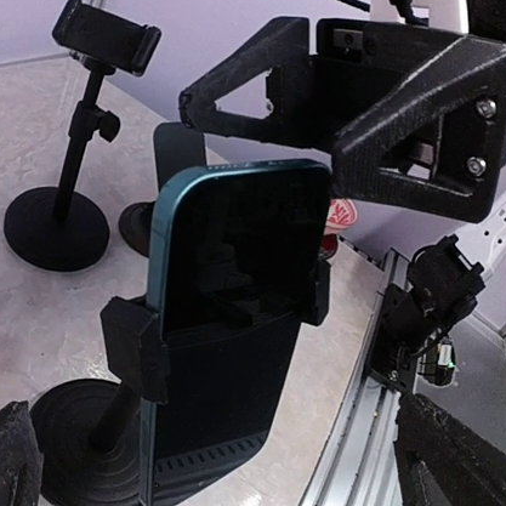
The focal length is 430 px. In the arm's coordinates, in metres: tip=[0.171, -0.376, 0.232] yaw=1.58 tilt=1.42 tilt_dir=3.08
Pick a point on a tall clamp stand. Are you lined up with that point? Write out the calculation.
Tall clamp stand: at (86, 427)
Spot straight below the gripper: below the picture
Offset right in the picture ≈ -0.010 m
Offset up in the picture ≈ 0.091 m
Picture right, in the arm's axes = (cos(yaw), sin(yaw)) = (cos(1.58), sin(1.58)) = (-0.009, 1.000)
Picture up, in the arm's axes = (-sin(yaw), cos(yaw)) = (-1.000, -0.009)
Move = offset right × picture right + offset up × picture up = -0.010 × (-0.009, 1.000) + 0.091 × (-1.000, -0.009) = (-0.091, -0.011) m
New position = tip + move = (0.171, -0.376) + (-0.091, -0.011) = (0.080, -0.387) m
Distance to move = √((-0.091)² + (-0.011)²) = 0.092 m
Lined up (within 0.02 m)? 0.092 ≥ 0.02, so no
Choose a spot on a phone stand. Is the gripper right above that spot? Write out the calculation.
Phone stand: at (57, 229)
Spot straight below the gripper: below the picture
Offset right in the picture ≈ -0.081 m
Offset up in the picture ≈ 0.282 m
Picture right, in the arm's axes = (cos(yaw), sin(yaw)) = (cos(1.58), sin(1.58)) = (-0.009, 1.000)
Picture up, in the arm's axes = (-sin(yaw), cos(yaw)) = (-1.000, -0.009)
Move = offset right × picture right + offset up × picture up = -0.081 × (-0.009, 1.000) + 0.282 × (-1.000, -0.009) = (-0.281, -0.084) m
New position = tip + move = (0.171, -0.376) + (-0.281, -0.084) = (-0.110, -0.460) m
Distance to move = √((-0.281)² + (-0.084)²) = 0.293 m
Lined up (within 0.02 m)? 0.293 ≥ 0.02, so no
